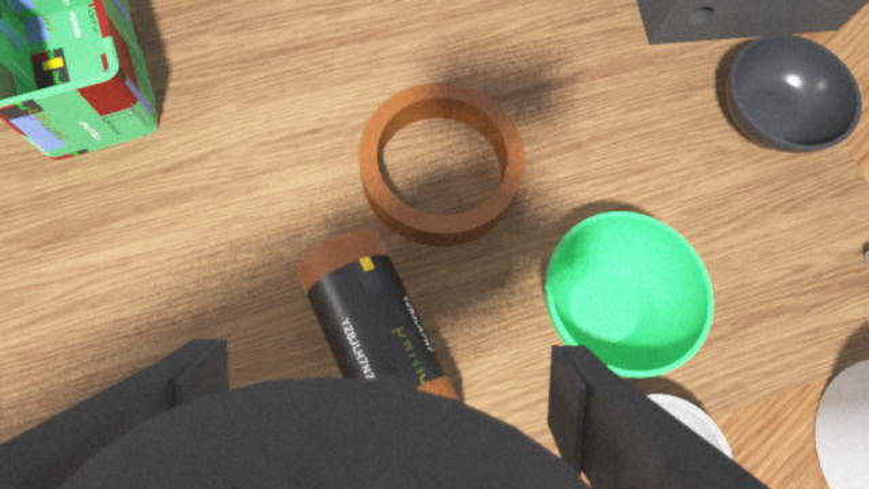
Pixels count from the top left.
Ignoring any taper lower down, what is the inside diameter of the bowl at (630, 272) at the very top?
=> 8 centimetres
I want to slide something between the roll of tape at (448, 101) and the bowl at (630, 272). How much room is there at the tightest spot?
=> 4 centimetres
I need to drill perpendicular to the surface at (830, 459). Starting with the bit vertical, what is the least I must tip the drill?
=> 90°
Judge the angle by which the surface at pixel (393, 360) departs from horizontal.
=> 3°
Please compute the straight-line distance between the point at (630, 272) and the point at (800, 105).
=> 17 centimetres
